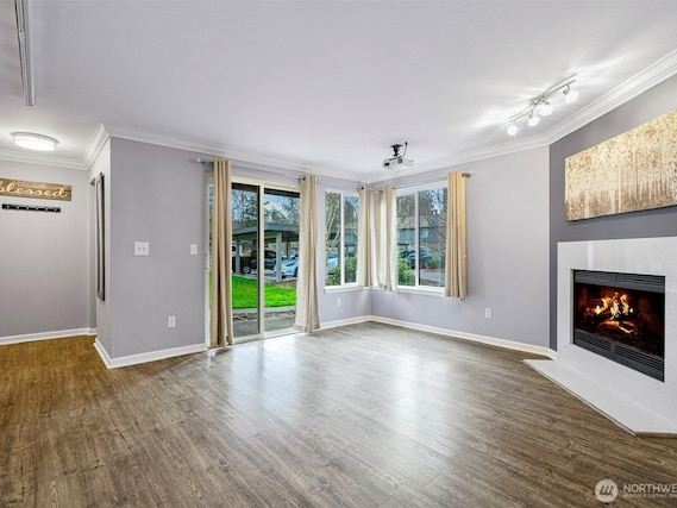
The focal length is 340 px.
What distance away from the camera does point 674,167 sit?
264cm

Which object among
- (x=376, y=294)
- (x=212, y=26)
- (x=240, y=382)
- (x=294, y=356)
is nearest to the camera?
(x=212, y=26)

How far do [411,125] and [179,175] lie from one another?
2.87m

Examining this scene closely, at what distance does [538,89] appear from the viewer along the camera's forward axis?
3.07 m

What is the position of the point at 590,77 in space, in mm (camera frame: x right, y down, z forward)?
(2053, -1440, 2891)

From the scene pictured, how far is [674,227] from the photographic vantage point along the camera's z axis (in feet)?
8.80

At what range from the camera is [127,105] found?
317 cm

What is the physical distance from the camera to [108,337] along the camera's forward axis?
12.4 ft

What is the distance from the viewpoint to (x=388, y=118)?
12.0ft

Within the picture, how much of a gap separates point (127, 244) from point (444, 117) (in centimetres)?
377

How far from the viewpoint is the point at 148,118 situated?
3498mm

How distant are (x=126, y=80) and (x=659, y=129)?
422 centimetres

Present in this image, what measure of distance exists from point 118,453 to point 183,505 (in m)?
0.75

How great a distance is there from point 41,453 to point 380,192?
5374mm

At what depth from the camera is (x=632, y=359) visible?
300 cm

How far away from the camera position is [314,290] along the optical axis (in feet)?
17.7

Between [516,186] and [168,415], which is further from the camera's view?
[516,186]

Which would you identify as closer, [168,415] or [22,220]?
[168,415]

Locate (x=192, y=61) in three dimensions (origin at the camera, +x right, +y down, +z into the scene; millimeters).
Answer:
(-1079, -1417, 2467)

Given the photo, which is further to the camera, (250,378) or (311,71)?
(250,378)

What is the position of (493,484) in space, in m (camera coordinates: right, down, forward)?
(0.84, 1.26, 1.91)

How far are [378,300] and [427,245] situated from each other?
141 centimetres

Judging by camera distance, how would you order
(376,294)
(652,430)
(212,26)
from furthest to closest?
(376,294), (652,430), (212,26)
